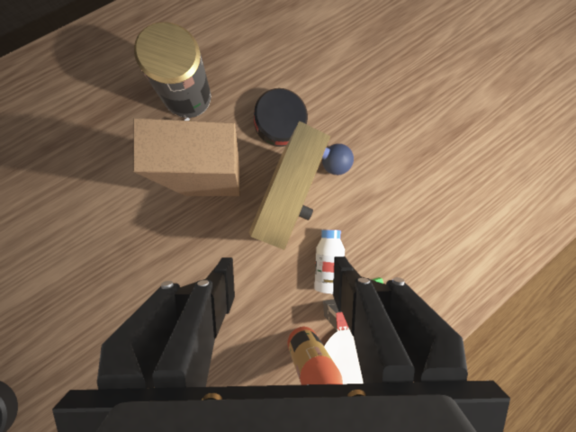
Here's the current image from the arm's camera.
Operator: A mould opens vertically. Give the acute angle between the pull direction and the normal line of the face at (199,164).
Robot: 0°.
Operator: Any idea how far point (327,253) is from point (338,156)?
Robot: 0.151 m.
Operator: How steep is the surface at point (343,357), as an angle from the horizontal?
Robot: 0°.
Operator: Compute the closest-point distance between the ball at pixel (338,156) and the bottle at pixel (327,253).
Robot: 0.091 m.
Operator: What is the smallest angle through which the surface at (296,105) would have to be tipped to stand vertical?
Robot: 89°.
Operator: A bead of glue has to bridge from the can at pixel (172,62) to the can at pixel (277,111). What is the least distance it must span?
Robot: 0.071 m.
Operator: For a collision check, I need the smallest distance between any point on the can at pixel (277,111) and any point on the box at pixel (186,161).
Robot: 0.060 m.
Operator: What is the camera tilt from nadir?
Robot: 10°.
